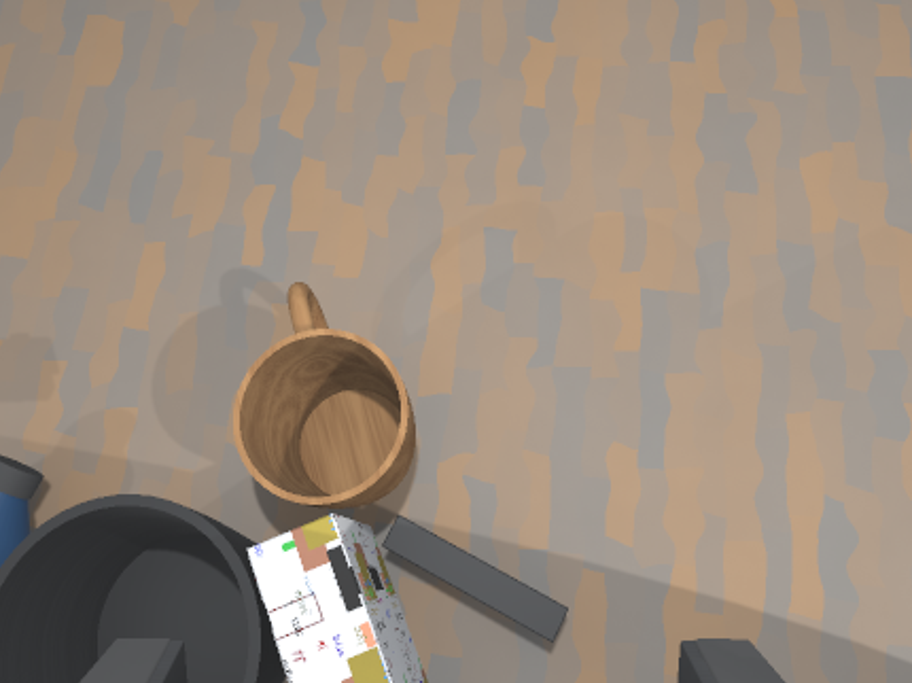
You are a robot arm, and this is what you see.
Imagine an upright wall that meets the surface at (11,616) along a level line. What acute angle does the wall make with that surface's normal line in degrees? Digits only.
86
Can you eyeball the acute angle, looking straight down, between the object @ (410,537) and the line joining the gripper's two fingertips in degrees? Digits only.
28
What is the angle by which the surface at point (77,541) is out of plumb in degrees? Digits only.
5
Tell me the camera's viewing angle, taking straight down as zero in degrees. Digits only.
16
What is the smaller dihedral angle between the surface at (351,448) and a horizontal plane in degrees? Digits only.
0
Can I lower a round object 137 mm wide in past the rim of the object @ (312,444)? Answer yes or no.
No
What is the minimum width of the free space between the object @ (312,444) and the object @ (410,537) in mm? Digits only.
12
